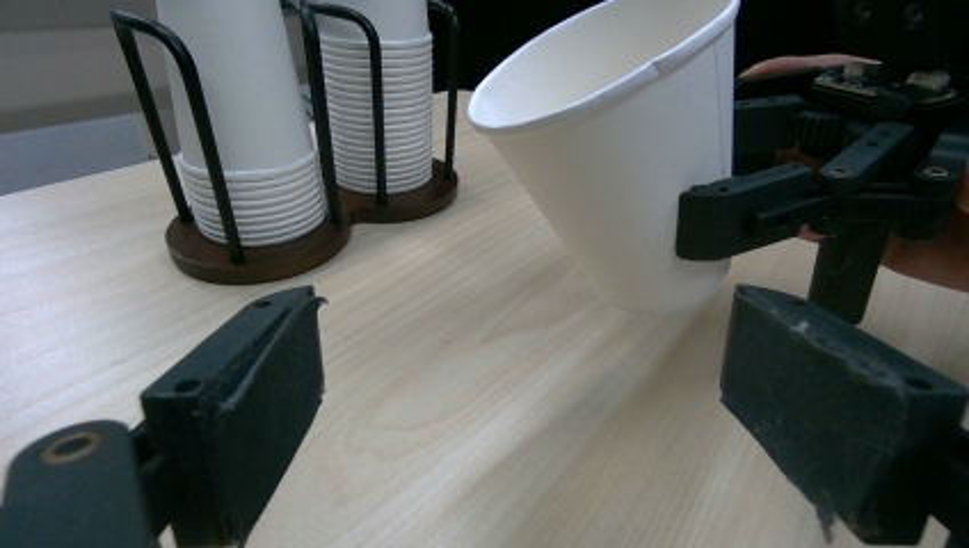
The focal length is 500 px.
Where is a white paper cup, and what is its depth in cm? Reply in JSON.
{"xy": [599, 108], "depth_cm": 12.6}
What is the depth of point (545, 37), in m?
0.17
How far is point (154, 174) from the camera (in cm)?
38.1
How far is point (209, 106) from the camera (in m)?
0.24
